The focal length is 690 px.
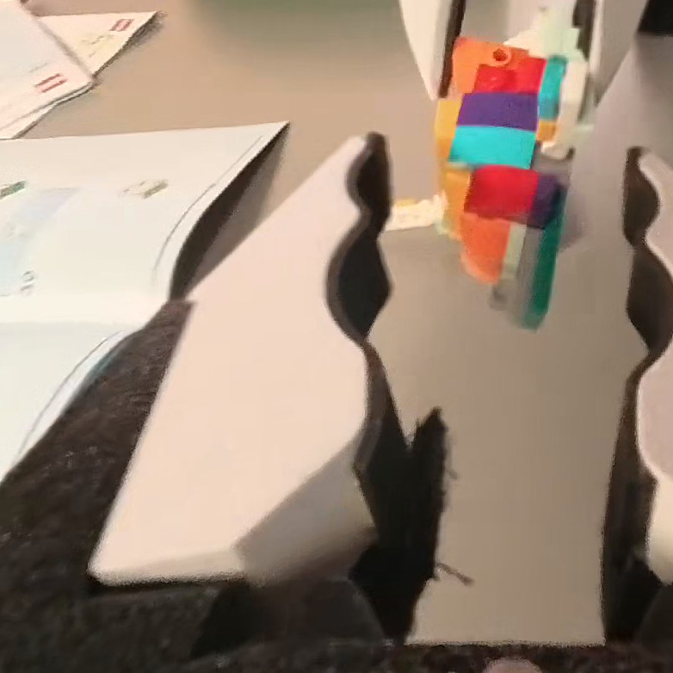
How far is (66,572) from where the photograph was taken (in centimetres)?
7.3

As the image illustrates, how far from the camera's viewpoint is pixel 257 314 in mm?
96

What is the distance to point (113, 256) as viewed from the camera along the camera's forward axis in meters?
0.281

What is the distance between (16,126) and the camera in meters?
0.405

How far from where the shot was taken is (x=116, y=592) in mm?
71

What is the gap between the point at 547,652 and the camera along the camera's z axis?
0.055m

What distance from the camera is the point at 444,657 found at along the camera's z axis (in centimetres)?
5.6

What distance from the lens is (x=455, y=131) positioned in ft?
0.419

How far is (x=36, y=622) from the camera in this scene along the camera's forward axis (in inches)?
2.77
